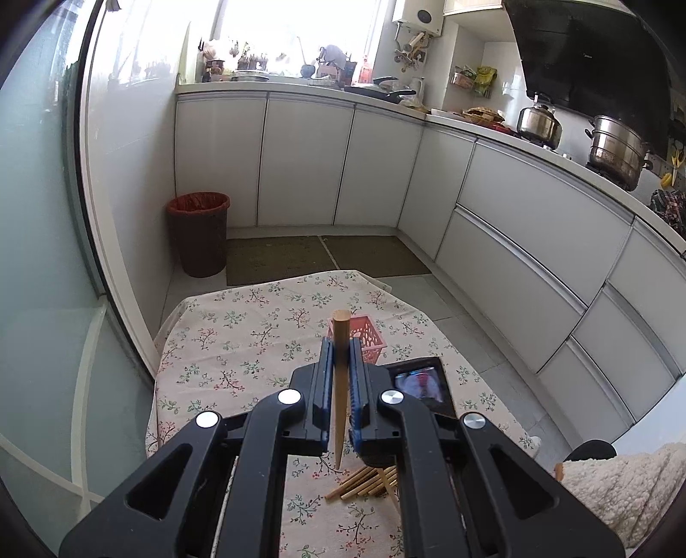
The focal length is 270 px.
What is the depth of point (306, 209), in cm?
128.8
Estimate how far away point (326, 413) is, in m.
0.072
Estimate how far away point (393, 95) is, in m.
1.092
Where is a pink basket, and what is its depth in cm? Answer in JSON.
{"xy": [363, 328], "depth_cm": 45.9}
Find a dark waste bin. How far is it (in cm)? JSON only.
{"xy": [196, 216], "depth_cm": 81.7}
